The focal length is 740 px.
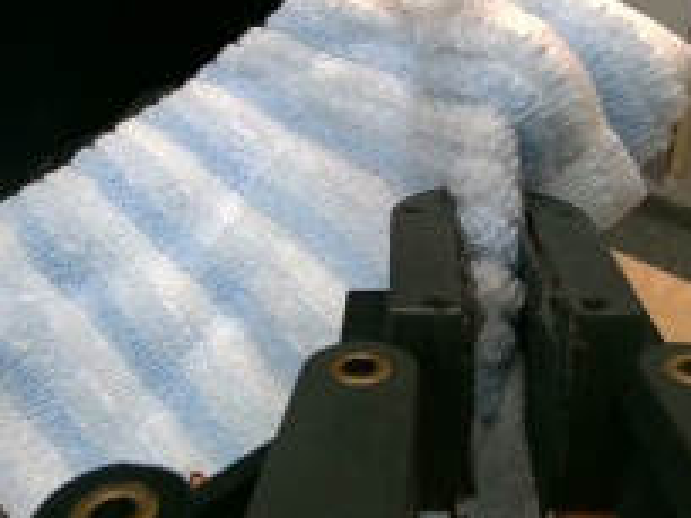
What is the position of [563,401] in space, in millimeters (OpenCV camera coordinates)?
(23, 15, 77)

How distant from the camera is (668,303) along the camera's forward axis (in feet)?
1.376

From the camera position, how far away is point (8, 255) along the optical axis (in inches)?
5.08

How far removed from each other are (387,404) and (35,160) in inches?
60.91

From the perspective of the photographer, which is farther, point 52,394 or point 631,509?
point 52,394

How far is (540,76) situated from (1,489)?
96 millimetres

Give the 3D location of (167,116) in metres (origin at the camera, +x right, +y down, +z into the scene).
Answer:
(-0.039, -0.031, 0.164)

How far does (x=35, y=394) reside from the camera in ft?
0.373

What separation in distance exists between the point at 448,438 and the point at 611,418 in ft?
0.057

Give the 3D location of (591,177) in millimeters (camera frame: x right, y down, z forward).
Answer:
(43, -14, 126)

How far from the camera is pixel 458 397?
0.260 feet

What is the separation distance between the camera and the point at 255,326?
0.119 m

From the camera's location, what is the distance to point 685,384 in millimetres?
65

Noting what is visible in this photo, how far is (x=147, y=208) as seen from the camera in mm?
138

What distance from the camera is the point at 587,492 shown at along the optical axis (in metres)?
0.078

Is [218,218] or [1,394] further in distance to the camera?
[218,218]

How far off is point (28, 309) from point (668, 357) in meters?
0.097

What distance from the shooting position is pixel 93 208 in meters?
0.138

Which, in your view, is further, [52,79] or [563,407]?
[52,79]

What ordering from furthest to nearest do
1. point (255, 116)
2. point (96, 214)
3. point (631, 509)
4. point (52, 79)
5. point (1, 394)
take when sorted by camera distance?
point (52, 79)
point (255, 116)
point (96, 214)
point (1, 394)
point (631, 509)

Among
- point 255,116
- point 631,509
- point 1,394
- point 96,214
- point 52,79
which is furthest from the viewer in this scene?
point 52,79

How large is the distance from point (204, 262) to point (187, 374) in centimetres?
2.2

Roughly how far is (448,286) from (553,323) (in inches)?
0.49
